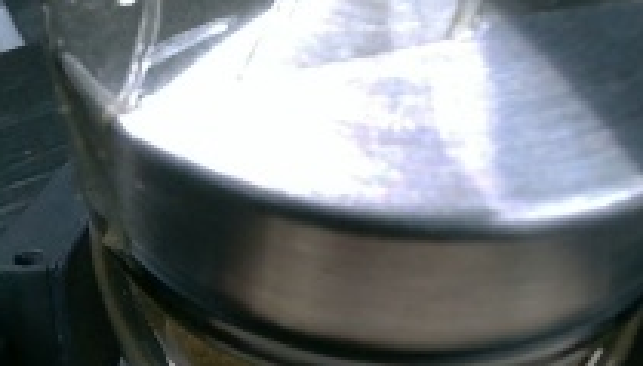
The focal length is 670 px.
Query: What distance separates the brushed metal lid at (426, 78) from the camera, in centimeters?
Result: 5.3 cm.
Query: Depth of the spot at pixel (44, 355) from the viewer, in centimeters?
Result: 7.2 cm.
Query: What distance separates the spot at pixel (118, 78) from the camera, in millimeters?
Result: 51 mm.
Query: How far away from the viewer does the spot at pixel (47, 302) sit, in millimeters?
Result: 70 mm.
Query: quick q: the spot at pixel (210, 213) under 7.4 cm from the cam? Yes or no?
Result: Yes.
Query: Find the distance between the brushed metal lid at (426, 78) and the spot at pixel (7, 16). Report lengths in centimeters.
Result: 166.7 cm.
